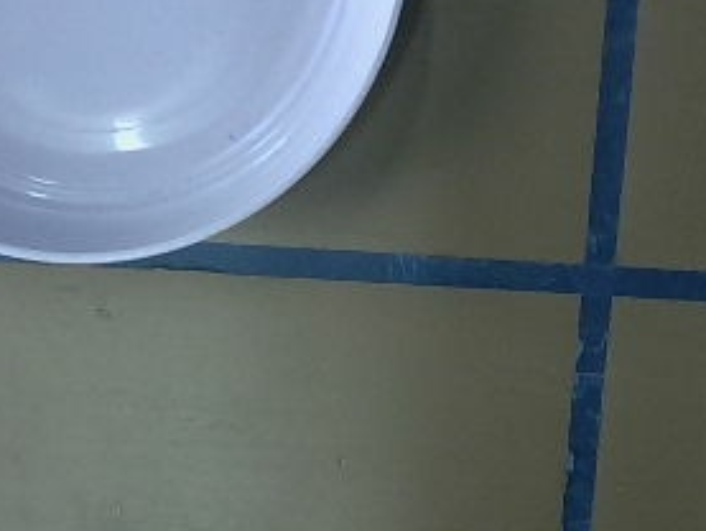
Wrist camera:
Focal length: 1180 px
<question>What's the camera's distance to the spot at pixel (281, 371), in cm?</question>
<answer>Approximately 38.4 centimeters.</answer>
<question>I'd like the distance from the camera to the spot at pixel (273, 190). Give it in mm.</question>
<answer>The depth is 353 millimeters.</answer>
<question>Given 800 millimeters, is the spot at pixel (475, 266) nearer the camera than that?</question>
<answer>Yes.</answer>
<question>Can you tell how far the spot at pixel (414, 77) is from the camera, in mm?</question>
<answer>Close to 370 millimeters.</answer>
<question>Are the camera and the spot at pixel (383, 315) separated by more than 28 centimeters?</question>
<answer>Yes.</answer>
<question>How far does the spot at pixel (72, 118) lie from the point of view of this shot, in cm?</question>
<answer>It's about 37.3 centimeters away.</answer>
